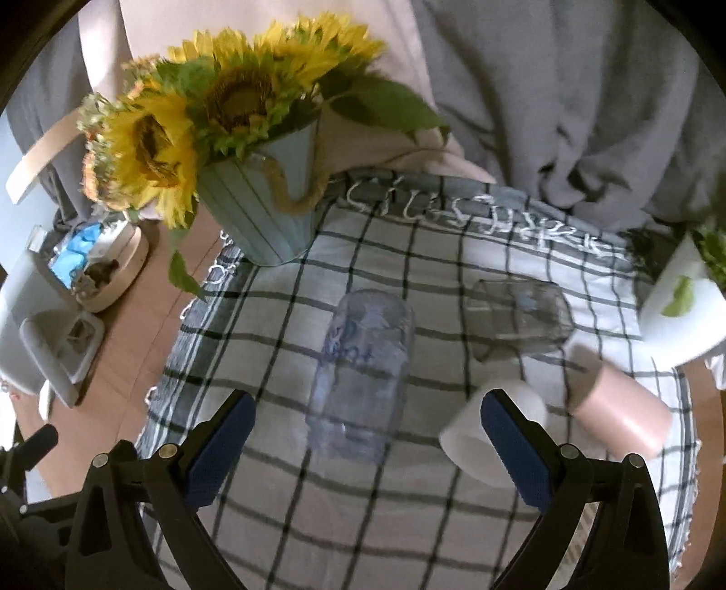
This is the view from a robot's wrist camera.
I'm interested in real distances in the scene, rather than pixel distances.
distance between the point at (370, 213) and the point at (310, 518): 350 mm
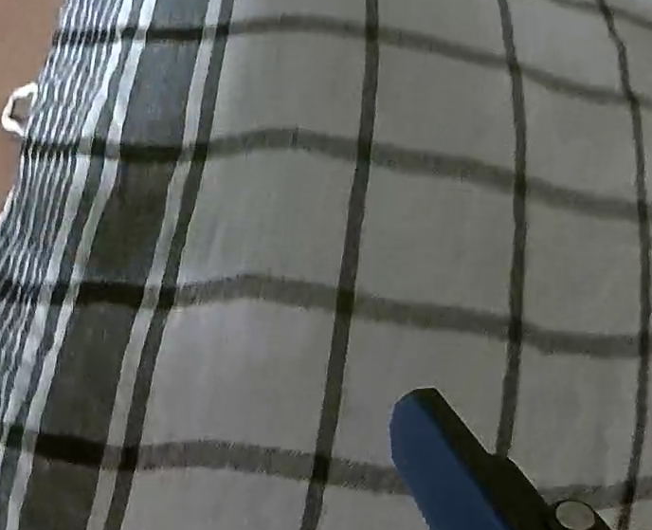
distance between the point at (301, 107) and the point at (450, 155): 57 mm
